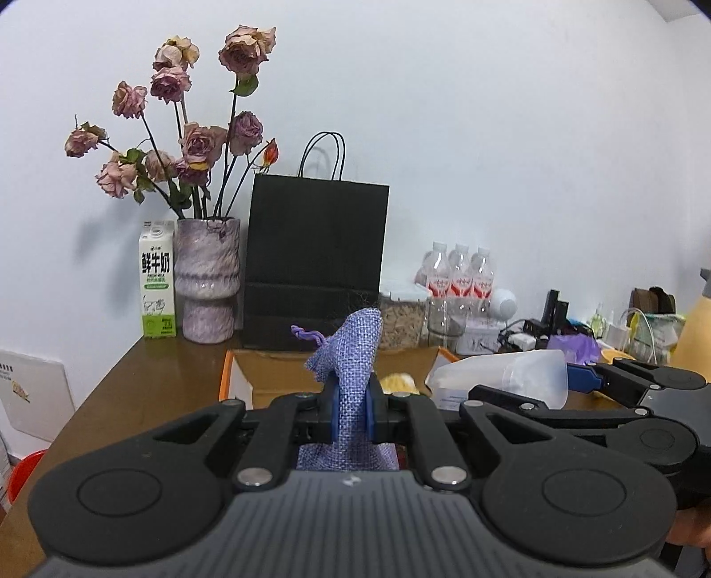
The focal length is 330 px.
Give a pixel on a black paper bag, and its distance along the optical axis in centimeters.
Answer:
(316, 262), 60.4 centimeters

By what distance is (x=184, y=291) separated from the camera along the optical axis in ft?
1.844

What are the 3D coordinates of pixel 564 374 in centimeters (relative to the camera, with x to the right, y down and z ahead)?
(13.8, 4.9, 18.0)

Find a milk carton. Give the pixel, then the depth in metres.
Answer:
(157,280), 0.566 metres

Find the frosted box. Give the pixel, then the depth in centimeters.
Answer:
(502,378), 17.6 centimeters

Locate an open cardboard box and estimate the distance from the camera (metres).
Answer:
(276, 378), 0.458 metres

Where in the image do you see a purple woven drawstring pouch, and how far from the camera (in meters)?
[356,356], 0.133 meters

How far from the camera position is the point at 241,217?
65.2cm

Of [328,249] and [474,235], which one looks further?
[474,235]

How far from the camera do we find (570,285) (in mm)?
861

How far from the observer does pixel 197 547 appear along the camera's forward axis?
3.7cm

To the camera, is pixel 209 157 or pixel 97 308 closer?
pixel 209 157

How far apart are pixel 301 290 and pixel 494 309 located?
0.469 meters

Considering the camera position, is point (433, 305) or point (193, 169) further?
point (433, 305)

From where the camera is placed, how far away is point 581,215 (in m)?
0.809

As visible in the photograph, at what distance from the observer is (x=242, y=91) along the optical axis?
381 mm

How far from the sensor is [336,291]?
622mm

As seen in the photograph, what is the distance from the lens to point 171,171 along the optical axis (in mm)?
503

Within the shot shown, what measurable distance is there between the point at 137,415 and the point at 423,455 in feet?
1.419

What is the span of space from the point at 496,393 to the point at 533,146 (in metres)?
0.830

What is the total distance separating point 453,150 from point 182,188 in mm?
590

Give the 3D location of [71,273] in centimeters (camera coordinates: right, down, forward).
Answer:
(-70.3, -6.2, 60.4)
